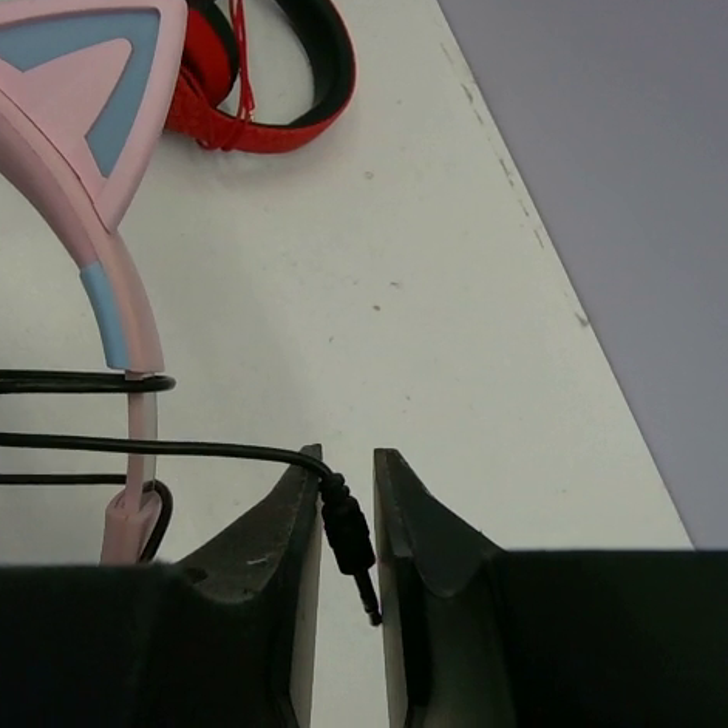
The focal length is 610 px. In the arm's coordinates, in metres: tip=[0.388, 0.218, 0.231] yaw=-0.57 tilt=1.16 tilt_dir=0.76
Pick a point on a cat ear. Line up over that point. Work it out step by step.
Cat ear: pixel (85, 59)
Going straight down, the gripper lands at: (154, 494)
Error right in the image ~ -0.068 m
Error up in the image ~ 0.076 m
Image right, in the arm's axes = (cos(yaw), sin(yaw)) = (cos(-0.57), sin(-0.57)) = (0.842, -0.540)
Image up, in the arm's axes = (-sin(yaw), cos(yaw)) = (0.540, 0.842)
Move = error right * image right + error up * image up = -0.068 * (0.842, -0.540) + 0.076 * (0.540, 0.842) = (-0.016, 0.101) m
Goal = tip + move = (0.388, 0.218) + (-0.016, 0.101) = (0.372, 0.319) m
Distance to move = sqrt((-0.016)**2 + 0.101**2) = 0.102 m
Lined up before the move (within 0.02 m)? 0.102 >= 0.02, so no
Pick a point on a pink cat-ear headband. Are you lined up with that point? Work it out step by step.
Pink cat-ear headband: pixel (54, 85)
Going straight down, the gripper lands at: (154, 494)
Error right in the image ~ -0.073 m
Error up in the image ~ 0.071 m
Image right, in the arm's axes = (cos(yaw), sin(yaw)) = (cos(-0.57), sin(-0.57)) = (0.842, -0.540)
Image up, in the arm's axes = (-sin(yaw), cos(yaw)) = (0.540, 0.842)
Move = error right * image right + error up * image up = -0.073 * (0.842, -0.540) + 0.071 * (0.540, 0.842) = (-0.023, 0.099) m
Goal = tip + move = (0.388, 0.218) + (-0.023, 0.099) = (0.365, 0.317) m
Distance to move = sqrt((-0.023)**2 + 0.099**2) = 0.102 m
Lined up (within 0.02 m)? 0.102 >= 0.02, so no
